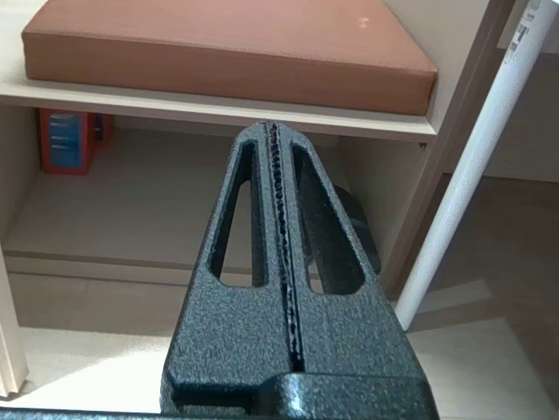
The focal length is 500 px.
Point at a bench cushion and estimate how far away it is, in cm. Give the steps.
Location: (143, 27)
Endpoints: (33, 17), (423, 54)
Apparent span = sqrt((423 - 33)^2 + (54 - 17)^2) = 392 px
Real span: about 67.8 cm
Depth = focal length * real span / apparent span = 500 * 67.8 / 392 = 86.5 cm
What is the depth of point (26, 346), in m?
0.902
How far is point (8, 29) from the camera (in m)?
1.008
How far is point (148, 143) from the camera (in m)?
1.309
